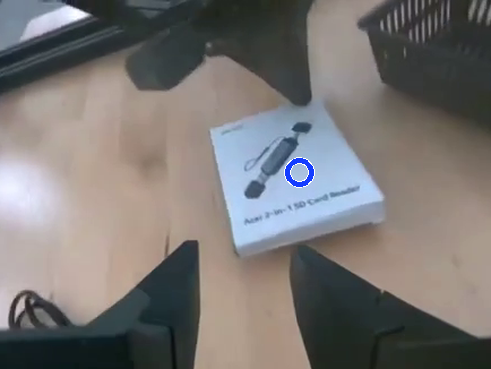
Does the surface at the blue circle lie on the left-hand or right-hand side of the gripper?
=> right
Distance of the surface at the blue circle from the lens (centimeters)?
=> ~23.1 cm
